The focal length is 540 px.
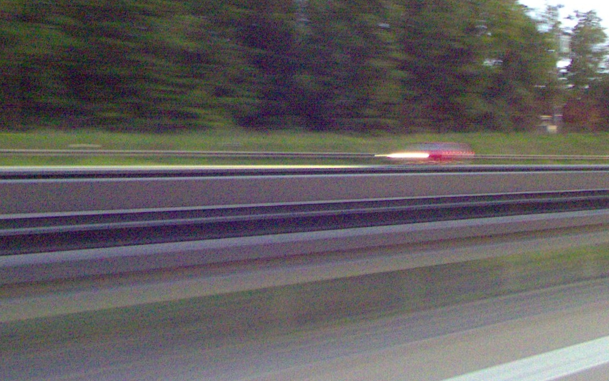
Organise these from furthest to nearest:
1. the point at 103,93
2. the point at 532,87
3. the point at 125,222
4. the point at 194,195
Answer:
the point at 532,87
the point at 103,93
the point at 125,222
the point at 194,195

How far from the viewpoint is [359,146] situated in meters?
38.2

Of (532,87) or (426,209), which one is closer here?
(426,209)

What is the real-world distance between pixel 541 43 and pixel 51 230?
188 ft

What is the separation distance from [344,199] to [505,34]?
50.4 m

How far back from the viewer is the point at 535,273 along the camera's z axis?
6.48 metres

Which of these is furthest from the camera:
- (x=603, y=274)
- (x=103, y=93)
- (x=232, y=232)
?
(x=103, y=93)

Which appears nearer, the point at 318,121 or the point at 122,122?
the point at 122,122

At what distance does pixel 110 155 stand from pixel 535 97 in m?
43.8

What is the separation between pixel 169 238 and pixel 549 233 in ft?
12.1

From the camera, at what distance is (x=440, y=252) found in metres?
4.51

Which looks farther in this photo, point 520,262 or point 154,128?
point 154,128

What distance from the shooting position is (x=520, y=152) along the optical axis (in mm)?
46195

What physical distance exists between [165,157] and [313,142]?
34.8 ft

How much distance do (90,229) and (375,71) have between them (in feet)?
142

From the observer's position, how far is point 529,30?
52688mm

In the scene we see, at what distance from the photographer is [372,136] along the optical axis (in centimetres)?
4570

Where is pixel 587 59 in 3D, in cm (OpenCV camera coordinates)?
(3148, -1397, 5883)

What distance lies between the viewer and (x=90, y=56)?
147ft

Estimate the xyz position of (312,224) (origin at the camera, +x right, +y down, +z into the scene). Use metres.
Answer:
(0.09, 0.36, 5.91)

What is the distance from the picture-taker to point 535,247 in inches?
202

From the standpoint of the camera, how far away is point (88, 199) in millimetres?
3306

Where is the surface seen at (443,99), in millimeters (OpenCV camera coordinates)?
(13871, -8688, 53019)
